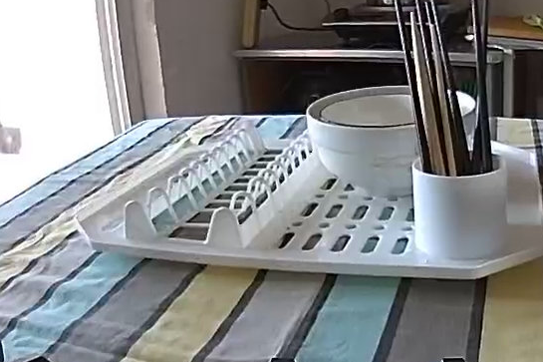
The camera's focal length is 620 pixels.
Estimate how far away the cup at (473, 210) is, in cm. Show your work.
Real size ≈ 6.3 cm
Opposite edges: (415, 212), (507, 209)
Size in the image = √((507 - 415)² + (212 - 209)²) = 92 px
Distance from the camera = focal length × real size / size in the image = 620 × 6.3 / 92 = 42.5 cm
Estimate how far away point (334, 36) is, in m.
1.668
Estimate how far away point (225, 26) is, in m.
1.567
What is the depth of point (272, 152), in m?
0.683
